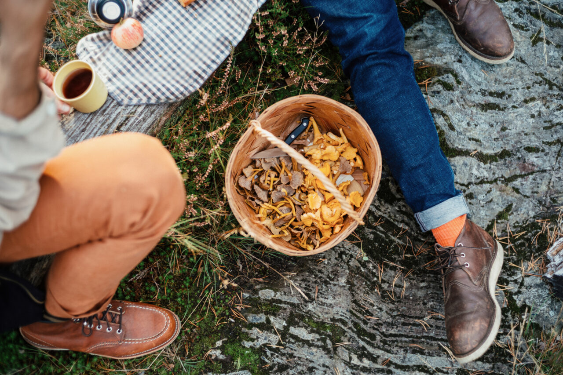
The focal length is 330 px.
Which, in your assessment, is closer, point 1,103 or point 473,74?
point 1,103

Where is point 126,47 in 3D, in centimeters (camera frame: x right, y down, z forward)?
(-104, -94, 222)

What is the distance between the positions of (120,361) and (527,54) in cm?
382

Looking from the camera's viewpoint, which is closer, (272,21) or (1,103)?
(1,103)

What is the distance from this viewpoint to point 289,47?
2.47 metres

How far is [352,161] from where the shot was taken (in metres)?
2.42

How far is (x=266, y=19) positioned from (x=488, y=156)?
1966 millimetres

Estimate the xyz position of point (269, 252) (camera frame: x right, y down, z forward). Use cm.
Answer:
(-9, 48, 247)

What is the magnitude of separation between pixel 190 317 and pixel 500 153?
2.64 meters

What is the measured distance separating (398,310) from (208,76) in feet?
7.14

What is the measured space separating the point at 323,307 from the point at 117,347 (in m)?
1.43

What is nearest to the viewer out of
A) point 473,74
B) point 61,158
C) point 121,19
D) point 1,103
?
point 1,103

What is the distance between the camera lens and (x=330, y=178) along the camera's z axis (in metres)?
2.41

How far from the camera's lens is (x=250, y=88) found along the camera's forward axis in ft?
8.43

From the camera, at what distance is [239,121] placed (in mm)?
2564

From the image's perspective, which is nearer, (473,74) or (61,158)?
(61,158)

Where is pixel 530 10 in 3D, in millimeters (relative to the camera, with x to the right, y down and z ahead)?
(2020, -1437, 2684)

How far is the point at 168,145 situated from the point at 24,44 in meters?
1.45

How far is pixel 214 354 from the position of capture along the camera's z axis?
231cm

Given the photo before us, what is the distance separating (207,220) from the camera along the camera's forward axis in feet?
7.39

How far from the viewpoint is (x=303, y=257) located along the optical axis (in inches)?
97.3

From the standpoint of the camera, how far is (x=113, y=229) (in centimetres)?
147

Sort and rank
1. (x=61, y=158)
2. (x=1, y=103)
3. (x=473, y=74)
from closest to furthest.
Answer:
(x=1, y=103), (x=61, y=158), (x=473, y=74)
